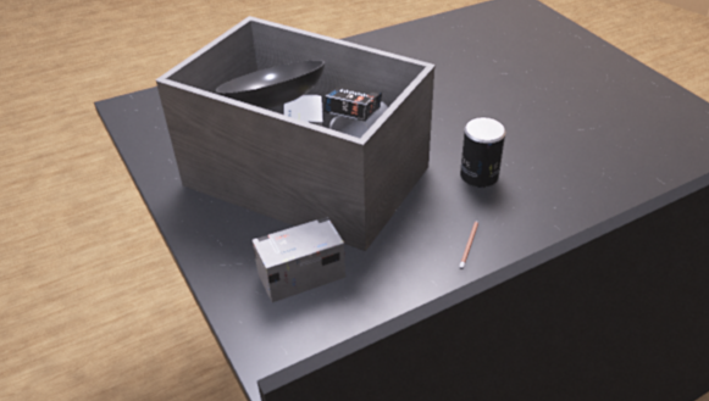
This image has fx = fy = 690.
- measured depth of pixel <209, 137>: 46.1 in
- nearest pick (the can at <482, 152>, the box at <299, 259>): the box
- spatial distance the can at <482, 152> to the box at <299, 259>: 15.6 in
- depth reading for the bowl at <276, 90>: 44.4 in
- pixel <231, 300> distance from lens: 42.3 in
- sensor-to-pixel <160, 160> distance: 53.3 in
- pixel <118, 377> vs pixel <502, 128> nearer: pixel <502, 128>
